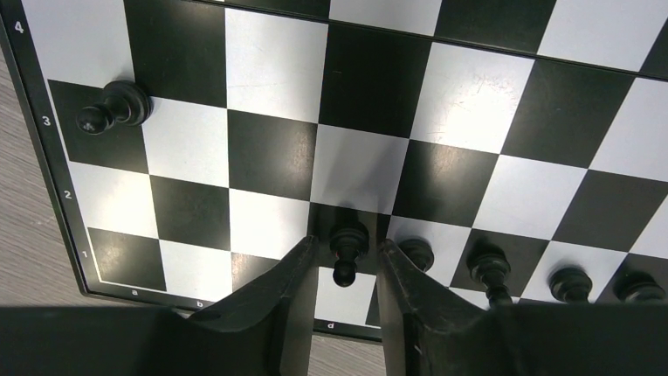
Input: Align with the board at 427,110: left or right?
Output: Right
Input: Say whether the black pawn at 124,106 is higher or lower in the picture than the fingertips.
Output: Higher
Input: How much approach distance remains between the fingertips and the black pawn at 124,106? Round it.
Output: 2 cm
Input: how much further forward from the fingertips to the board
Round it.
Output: 2 cm
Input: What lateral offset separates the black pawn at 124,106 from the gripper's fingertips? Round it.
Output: 7 cm to the left
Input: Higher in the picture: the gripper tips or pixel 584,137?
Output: Pixel 584,137
